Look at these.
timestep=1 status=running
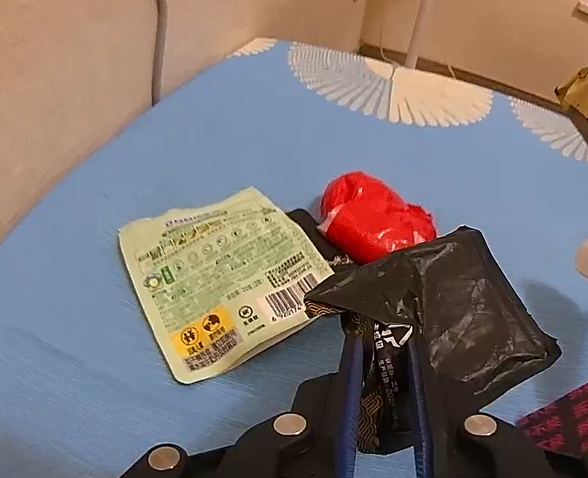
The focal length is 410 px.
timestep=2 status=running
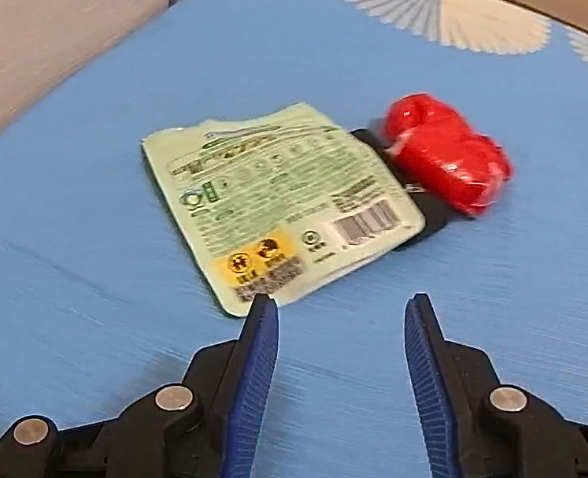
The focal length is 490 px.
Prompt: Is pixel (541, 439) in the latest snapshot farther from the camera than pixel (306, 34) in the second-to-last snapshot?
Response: no

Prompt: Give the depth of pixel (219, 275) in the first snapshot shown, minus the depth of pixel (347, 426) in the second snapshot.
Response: 56 millimetres

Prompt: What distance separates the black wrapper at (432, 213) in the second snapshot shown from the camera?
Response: about 222 millimetres

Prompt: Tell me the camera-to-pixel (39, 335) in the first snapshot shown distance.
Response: about 185 millimetres

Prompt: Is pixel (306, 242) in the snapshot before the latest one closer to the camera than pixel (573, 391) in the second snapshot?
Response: no

